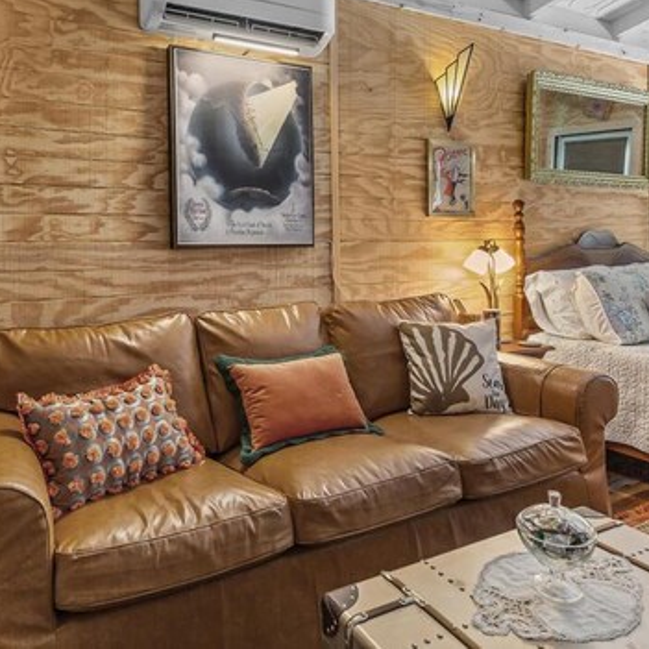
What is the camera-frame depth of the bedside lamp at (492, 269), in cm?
329.1
